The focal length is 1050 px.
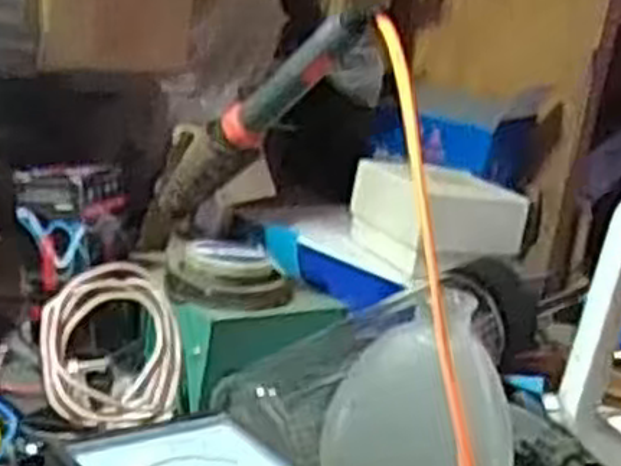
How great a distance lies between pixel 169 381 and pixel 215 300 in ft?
0.183

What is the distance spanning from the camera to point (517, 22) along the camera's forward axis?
1039 millimetres

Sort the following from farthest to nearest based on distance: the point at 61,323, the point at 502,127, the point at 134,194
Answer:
1. the point at 502,127
2. the point at 134,194
3. the point at 61,323

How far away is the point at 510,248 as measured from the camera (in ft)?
2.532

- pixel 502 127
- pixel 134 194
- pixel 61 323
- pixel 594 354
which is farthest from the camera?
pixel 502 127

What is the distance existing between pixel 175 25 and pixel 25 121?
14.5cm

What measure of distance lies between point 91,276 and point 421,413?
8.42 inches

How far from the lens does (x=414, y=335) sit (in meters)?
0.537

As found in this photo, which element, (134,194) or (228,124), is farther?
(134,194)

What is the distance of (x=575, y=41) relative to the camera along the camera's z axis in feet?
3.284

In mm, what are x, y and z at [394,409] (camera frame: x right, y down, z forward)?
(42, 88, 536)

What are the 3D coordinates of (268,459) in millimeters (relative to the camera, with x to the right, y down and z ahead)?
(-21, 116, 540)

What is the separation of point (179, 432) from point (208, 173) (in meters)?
0.172

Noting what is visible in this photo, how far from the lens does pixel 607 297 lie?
50.9 centimetres

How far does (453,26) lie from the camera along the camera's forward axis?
1083 millimetres

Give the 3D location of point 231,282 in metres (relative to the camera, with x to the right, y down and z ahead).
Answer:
(-0.048, 0.030, 0.634)

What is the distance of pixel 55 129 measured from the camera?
77.7cm

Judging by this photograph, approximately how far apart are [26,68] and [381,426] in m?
0.308

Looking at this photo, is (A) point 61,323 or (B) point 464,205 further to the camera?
(B) point 464,205

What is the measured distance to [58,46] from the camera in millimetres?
650

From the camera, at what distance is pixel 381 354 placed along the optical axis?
1.771 ft

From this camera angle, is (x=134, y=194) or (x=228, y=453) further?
(x=134, y=194)

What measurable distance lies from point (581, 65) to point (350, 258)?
349 mm
